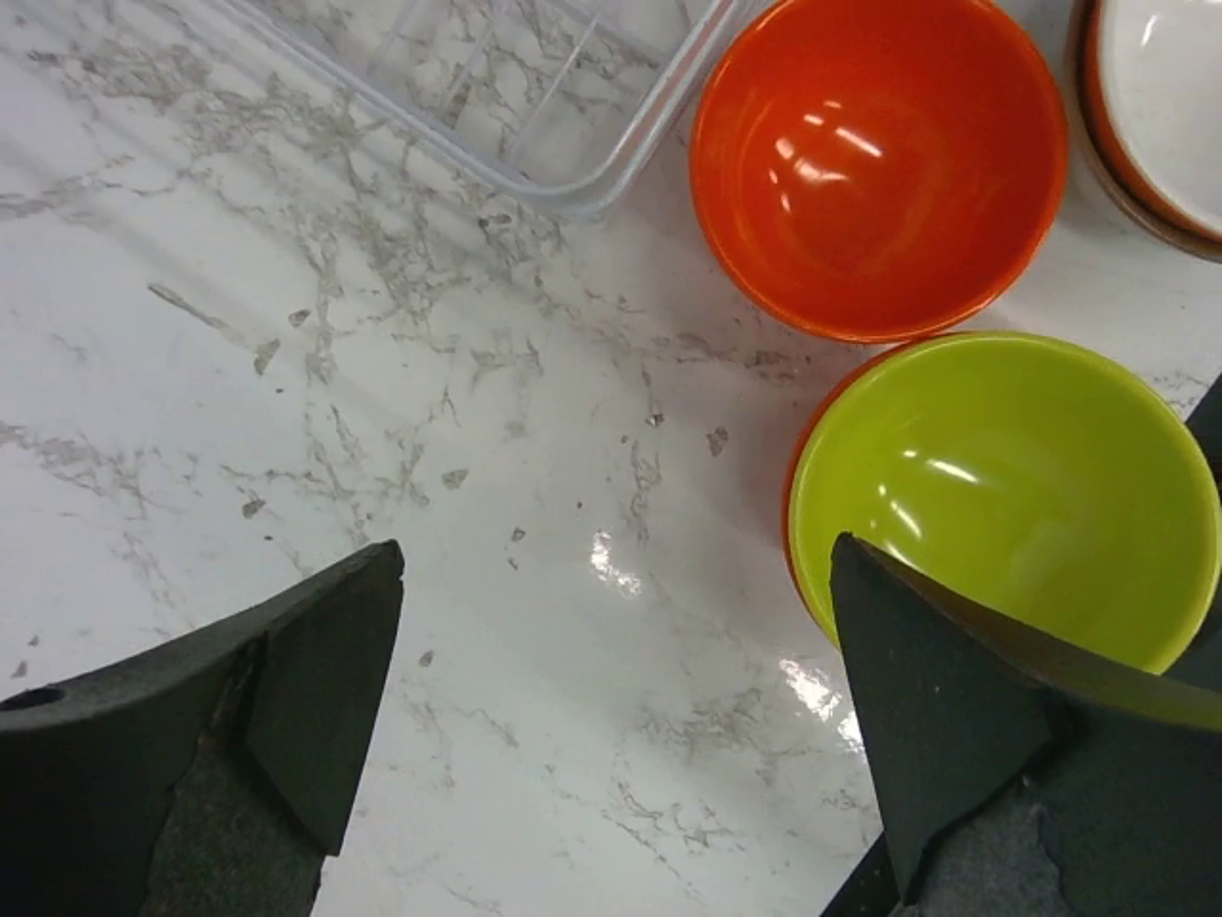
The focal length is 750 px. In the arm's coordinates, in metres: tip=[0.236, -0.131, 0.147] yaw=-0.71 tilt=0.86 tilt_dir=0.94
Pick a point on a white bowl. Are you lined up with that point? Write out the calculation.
White bowl: pixel (1159, 46)
Where the gripper would land if lowered straight down: (655, 498)
Offset right in the image ~ 0.181 m
Offset up in the image ~ 0.161 m
Image right, in the arm's axes = (cos(yaw), sin(yaw)) = (cos(-0.71), sin(-0.71)) = (0.758, -0.652)
Image up, in the arm's axes = (-sin(yaw), cos(yaw)) = (0.652, 0.758)
Move = offset right * image right + offset up * image up = 0.181 * (0.758, -0.652) + 0.161 * (0.652, 0.758) = (0.242, 0.004) m
Target = tip + move = (0.236, -0.131) + (0.242, 0.004) = (0.478, -0.127) m
Length of the move = sqrt(0.242**2 + 0.004**2) = 0.242 m
Lined up (within 0.02 m)? 0.242 >= 0.02, so no
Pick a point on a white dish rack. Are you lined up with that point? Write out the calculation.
White dish rack: pixel (545, 96)
Where the gripper would land if lowered straight down: (655, 498)
Offset right in the image ~ -0.041 m
Offset up in the image ~ 0.155 m
Image right, in the arm's axes = (cos(yaw), sin(yaw)) = (cos(-0.71), sin(-0.71)) = (0.758, -0.652)
Image up, in the arm's axes = (-sin(yaw), cos(yaw)) = (0.652, 0.758)
Move = offset right * image right + offset up * image up = -0.041 * (0.758, -0.652) + 0.155 * (0.652, 0.758) = (0.070, 0.144) m
Target = tip + move = (0.236, -0.131) + (0.070, 0.144) = (0.306, 0.013) m
Length of the move = sqrt(0.070**2 + 0.144**2) = 0.160 m
Lined up (within 0.02 m)? 0.160 >= 0.02, so no
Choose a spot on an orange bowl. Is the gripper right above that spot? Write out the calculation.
Orange bowl: pixel (881, 142)
Where the gripper would land if lowered straight down: (655, 498)
Offset right in the image ~ 0.080 m
Offset up in the image ~ 0.124 m
Image right, in the arm's axes = (cos(yaw), sin(yaw)) = (cos(-0.71), sin(-0.71)) = (0.758, -0.652)
Image up, in the arm's axes = (-sin(yaw), cos(yaw)) = (0.652, 0.758)
Move = offset right * image right + offset up * image up = 0.080 * (0.758, -0.652) + 0.124 * (0.652, 0.758) = (0.141, 0.042) m
Target = tip + move = (0.236, -0.131) + (0.141, 0.042) = (0.377, -0.089) m
Length of the move = sqrt(0.141**2 + 0.042**2) = 0.147 m
Lined up (within 0.02 m)? 0.147 >= 0.02, so no
